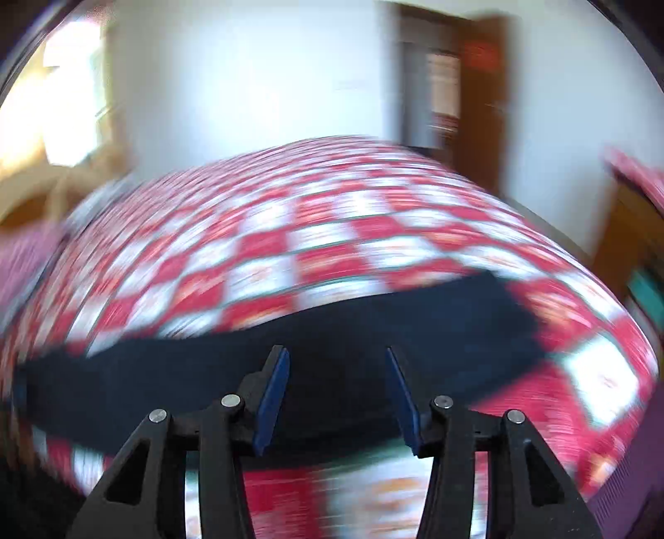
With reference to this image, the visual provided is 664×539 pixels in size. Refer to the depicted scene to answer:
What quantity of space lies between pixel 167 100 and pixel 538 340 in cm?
277.3

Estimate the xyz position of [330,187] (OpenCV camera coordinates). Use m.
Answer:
(-0.011, -0.245, 0.606)

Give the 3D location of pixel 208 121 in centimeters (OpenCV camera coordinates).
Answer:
(-114.4, -148.8, 175.7)

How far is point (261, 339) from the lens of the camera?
0.24m

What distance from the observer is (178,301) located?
31.4 cm

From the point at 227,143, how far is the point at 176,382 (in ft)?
7.81

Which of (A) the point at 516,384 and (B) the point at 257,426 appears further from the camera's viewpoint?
(A) the point at 516,384

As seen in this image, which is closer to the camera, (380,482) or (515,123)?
(380,482)

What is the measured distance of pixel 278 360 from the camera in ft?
0.36

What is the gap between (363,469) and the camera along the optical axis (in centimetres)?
12.8

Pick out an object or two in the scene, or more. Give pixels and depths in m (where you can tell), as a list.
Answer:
- quilt (315, 240): 0.402 m
- pants (332, 353)

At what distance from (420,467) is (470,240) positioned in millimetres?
305

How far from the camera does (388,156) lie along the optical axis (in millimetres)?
842

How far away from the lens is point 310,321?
0.803 feet

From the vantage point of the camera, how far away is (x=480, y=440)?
6.2 cm

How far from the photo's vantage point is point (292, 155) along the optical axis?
3.346 ft

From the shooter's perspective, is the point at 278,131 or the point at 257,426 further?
the point at 278,131

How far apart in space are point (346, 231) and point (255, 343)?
0.25 metres
